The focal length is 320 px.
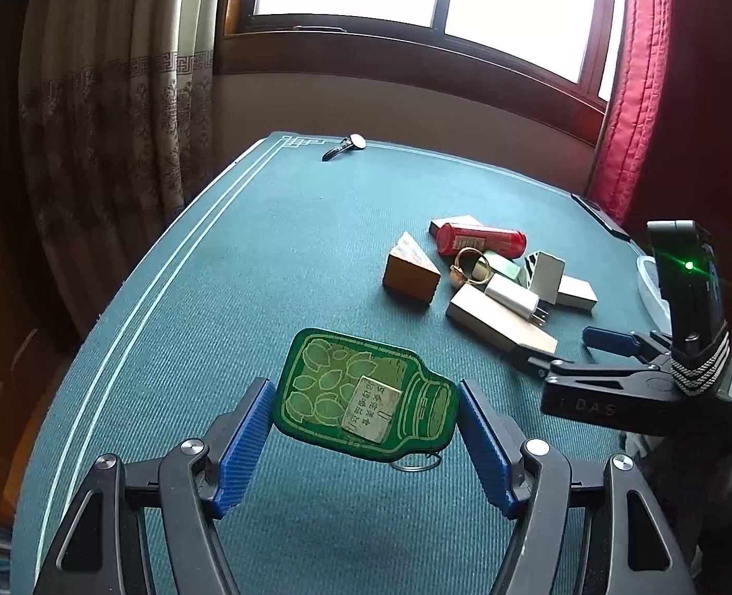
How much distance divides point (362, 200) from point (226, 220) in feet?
0.52

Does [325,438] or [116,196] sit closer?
[325,438]

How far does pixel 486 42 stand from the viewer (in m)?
0.63

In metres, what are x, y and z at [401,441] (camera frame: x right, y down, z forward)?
(0.012, 0.047, 0.096)

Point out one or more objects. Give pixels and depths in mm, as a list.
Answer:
- green bottle-shaped tag [363, 393]: 103 mm

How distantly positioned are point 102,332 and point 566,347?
1.201 ft

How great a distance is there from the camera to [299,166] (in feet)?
1.40

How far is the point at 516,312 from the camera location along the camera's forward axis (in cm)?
23.0

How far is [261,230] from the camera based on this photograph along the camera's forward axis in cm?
29.0

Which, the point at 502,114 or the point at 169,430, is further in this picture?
the point at 502,114

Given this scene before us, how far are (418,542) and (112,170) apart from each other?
3.053 feet

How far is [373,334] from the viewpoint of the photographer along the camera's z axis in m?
0.21

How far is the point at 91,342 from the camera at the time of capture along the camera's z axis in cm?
16.4

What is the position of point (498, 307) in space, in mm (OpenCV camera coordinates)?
(102, 8, 232)

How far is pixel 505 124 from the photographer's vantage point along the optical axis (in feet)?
2.20

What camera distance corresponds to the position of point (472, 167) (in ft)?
1.81

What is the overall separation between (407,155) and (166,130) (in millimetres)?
545

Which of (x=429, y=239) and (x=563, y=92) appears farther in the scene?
(x=563, y=92)
